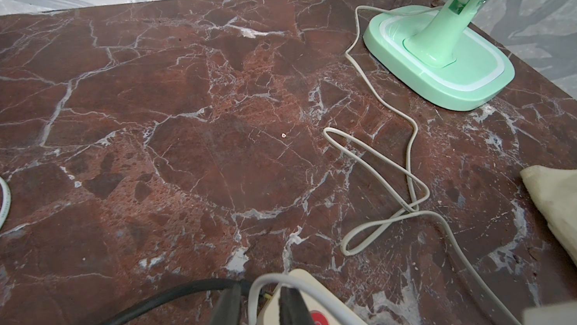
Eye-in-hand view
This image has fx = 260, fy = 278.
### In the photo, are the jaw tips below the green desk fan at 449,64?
Yes

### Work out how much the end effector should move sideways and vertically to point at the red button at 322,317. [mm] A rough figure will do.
38 mm right, then 69 mm down

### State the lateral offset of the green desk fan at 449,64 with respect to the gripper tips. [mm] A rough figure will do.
266 mm right

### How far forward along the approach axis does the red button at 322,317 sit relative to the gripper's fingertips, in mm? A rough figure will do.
39 mm

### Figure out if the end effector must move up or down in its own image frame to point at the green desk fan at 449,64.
Up

